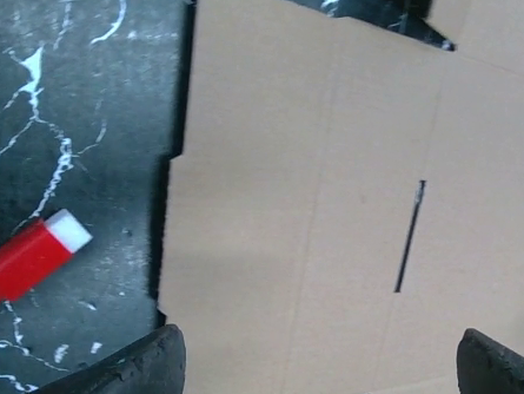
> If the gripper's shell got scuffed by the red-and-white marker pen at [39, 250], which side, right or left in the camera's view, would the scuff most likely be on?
left
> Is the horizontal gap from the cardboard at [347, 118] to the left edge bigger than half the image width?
yes
